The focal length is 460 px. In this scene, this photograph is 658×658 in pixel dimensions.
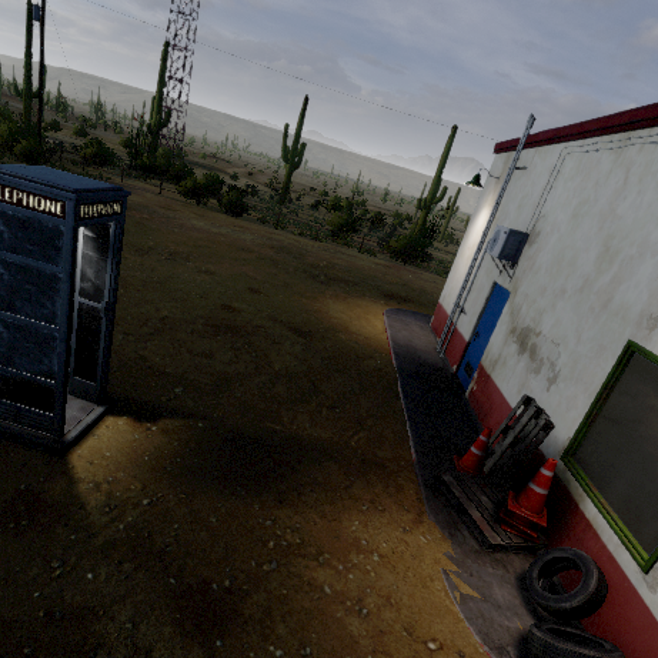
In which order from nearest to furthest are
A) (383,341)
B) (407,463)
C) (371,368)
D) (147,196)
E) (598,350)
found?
(598,350)
(407,463)
(371,368)
(383,341)
(147,196)

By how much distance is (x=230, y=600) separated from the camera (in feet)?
11.9

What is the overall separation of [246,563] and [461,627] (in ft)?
6.66

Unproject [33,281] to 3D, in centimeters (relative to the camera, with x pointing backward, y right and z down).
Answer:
(-401, -277, -44)

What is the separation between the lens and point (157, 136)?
35727 mm

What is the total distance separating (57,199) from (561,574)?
6279mm

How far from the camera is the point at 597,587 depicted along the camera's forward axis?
4339 mm

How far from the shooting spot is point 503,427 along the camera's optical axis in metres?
6.93

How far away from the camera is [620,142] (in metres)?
6.79

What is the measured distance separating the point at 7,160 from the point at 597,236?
89.1ft

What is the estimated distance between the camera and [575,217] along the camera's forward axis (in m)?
7.33

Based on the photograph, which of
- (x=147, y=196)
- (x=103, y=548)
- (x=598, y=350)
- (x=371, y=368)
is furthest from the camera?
(x=147, y=196)

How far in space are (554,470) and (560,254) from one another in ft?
11.7

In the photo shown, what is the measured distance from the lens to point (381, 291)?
654 inches

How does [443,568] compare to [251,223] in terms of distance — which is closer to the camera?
[443,568]

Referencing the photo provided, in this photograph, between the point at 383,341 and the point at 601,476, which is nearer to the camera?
the point at 601,476

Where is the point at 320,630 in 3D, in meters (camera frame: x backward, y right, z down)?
(-3.66, -0.08, 2.49)

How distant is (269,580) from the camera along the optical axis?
3941 mm

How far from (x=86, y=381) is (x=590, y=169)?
7693mm

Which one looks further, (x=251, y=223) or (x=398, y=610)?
(x=251, y=223)

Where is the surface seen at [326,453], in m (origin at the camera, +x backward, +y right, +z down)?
(-6.01, -0.06, 1.66)

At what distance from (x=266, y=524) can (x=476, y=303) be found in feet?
24.7

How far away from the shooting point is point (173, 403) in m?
6.09
